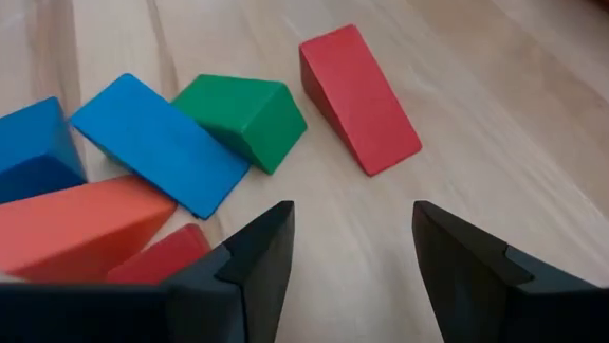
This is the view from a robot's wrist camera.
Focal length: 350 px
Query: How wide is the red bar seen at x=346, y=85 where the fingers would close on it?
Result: approx. 0.031 metres
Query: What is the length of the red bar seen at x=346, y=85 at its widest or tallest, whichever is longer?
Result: approx. 0.064 metres
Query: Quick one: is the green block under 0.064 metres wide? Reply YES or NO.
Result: YES
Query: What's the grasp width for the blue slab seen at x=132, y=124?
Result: approx. 0.029 metres
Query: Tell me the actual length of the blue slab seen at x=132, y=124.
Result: approx. 0.063 metres
